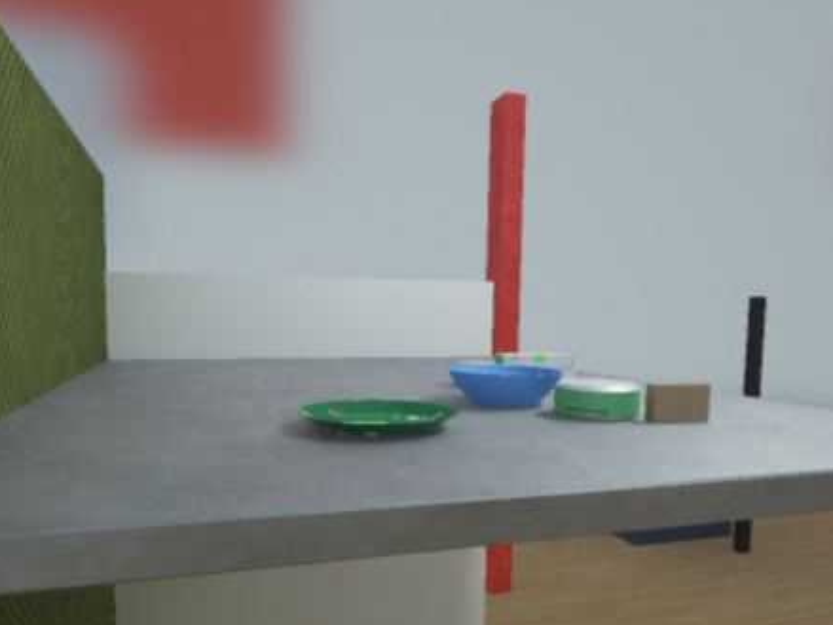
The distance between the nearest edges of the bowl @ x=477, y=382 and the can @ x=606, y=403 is 1.2 centimetres.
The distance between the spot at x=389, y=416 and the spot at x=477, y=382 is 13.0 centimetres.
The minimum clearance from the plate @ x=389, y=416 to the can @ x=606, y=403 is 12.1 centimetres.
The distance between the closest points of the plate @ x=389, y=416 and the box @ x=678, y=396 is 19.5 centimetres.
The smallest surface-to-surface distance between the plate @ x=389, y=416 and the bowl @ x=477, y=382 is 8.3 centimetres.
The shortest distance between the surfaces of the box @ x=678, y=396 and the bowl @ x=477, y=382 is 10.0 centimetres.
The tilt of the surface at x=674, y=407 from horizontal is 90 deg.
